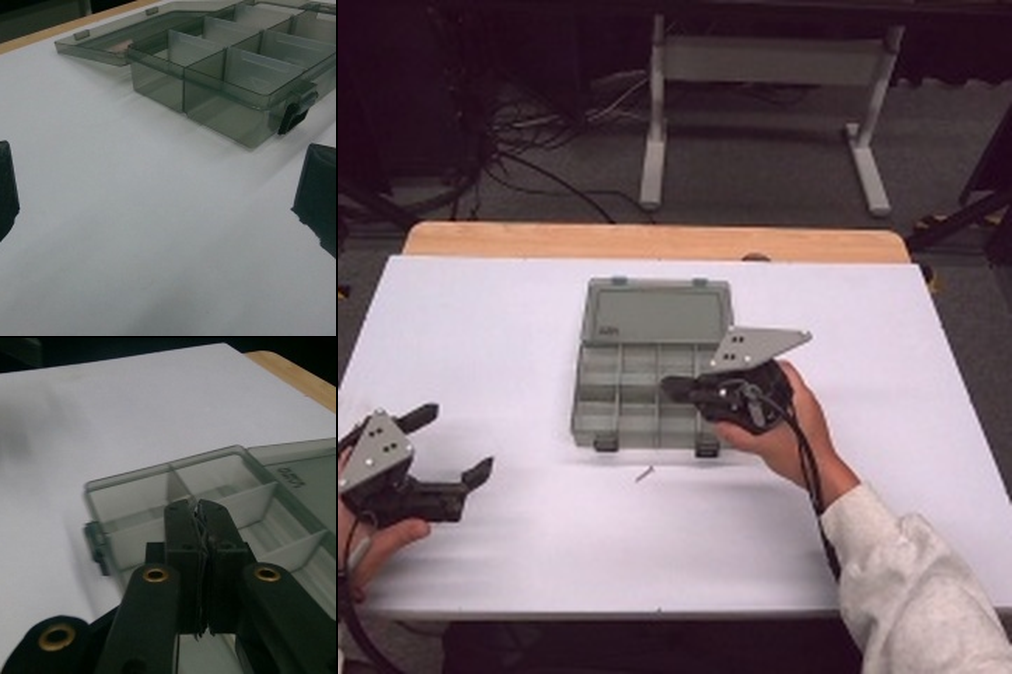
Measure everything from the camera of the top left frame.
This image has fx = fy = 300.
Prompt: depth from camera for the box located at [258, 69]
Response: Relative to the camera, the box located at [258, 69] sits at a depth of 0.231 metres.

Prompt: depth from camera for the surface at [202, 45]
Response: Relative to the camera, the surface at [202, 45] sits at a depth of 0.257 metres.

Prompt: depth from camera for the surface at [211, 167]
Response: Relative to the camera, the surface at [211, 167] sits at a depth of 0.203 metres.

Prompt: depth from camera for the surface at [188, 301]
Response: Relative to the camera, the surface at [188, 301] sits at a depth of 0.137 metres.

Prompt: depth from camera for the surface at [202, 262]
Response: Relative to the camera, the surface at [202, 262] sits at a depth of 0.152 metres.

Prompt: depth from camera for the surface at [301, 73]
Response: Relative to the camera, the surface at [301, 73] sits at a depth of 0.204 metres.

